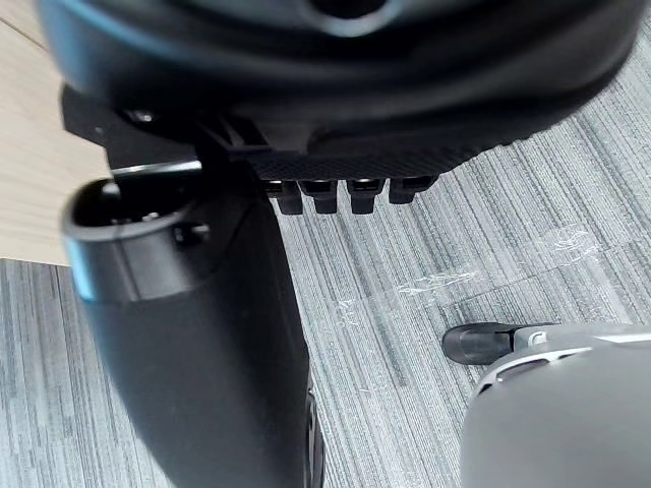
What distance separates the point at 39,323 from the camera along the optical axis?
879mm

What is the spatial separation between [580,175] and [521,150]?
10.5 cm

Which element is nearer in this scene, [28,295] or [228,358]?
[228,358]

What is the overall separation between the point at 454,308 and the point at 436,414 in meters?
0.195

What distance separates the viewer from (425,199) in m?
0.612

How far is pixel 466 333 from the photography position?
0.540 meters

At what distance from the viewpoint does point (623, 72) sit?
54.5cm

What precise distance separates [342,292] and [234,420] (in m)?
0.588

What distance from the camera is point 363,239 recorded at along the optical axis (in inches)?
25.19

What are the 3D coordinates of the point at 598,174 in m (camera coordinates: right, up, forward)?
(0.464, 0.129, 0.534)

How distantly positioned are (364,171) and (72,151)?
20.78 inches

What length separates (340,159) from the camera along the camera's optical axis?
0.066 metres

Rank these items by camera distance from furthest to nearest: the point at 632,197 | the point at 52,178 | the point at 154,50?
the point at 632,197, the point at 52,178, the point at 154,50

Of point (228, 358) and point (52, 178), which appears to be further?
point (52, 178)

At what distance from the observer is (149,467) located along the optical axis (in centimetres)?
71.4

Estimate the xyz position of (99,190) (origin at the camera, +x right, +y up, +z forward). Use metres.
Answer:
(-0.038, 0.009, 0.050)

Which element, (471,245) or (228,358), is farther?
(471,245)

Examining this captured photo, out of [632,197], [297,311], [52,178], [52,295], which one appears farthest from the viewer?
[52,295]

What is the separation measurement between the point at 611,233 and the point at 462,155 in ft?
2.075

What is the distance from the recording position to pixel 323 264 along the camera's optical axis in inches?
25.91

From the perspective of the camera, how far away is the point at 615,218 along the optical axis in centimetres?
51.8

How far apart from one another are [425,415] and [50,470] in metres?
1.001

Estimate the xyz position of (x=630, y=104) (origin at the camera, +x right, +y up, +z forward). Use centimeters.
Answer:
(52.7, 25.5, 53.4)
